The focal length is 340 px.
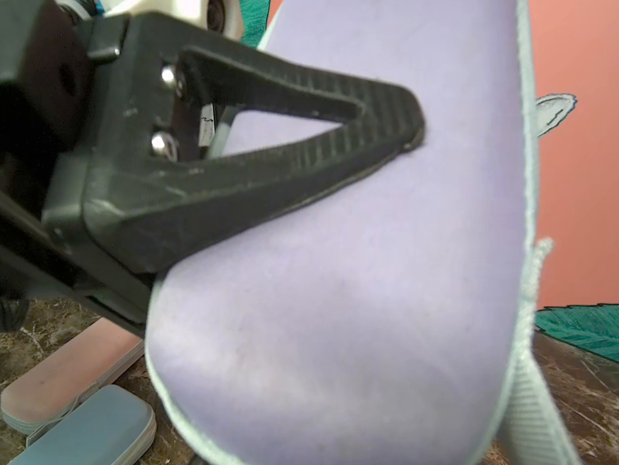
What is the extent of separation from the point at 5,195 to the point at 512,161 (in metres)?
0.11

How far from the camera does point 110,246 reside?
0.07m

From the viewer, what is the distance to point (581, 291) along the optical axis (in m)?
0.53

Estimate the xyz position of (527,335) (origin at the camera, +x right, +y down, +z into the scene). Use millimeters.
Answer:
(42, 19, 71)

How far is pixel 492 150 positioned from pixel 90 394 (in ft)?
1.29

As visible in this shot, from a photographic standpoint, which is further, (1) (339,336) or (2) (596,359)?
(2) (596,359)

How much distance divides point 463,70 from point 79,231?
10.3 cm

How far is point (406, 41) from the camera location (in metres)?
0.11

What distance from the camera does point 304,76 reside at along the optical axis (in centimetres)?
9.5

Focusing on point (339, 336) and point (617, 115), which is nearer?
point (339, 336)

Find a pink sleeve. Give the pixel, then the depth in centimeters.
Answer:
(76, 366), 32.3 centimeters

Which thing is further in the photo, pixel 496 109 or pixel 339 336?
pixel 496 109

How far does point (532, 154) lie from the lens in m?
0.10

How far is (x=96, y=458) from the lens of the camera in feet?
0.82

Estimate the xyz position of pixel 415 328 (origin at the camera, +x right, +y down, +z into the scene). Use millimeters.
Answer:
(20, 17, 66)

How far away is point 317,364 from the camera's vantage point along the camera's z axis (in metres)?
0.06

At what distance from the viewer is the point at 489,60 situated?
0.10 meters

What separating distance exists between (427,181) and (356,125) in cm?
2.1
